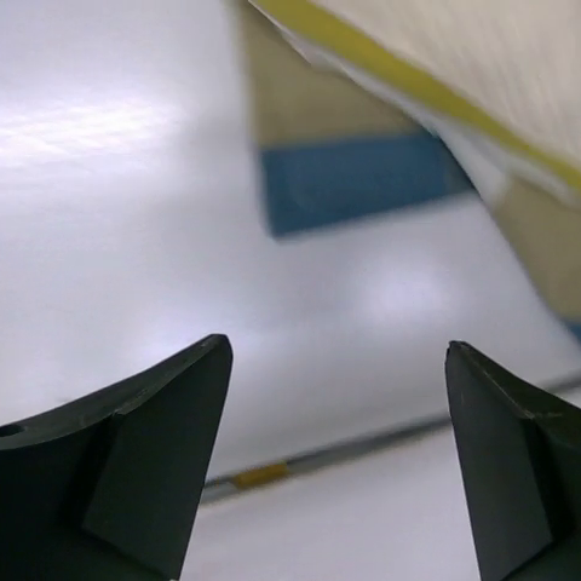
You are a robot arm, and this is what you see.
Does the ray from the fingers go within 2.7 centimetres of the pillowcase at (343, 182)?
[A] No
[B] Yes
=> A
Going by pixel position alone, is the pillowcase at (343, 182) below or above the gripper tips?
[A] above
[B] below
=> A
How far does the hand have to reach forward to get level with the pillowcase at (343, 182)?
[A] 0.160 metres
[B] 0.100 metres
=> A
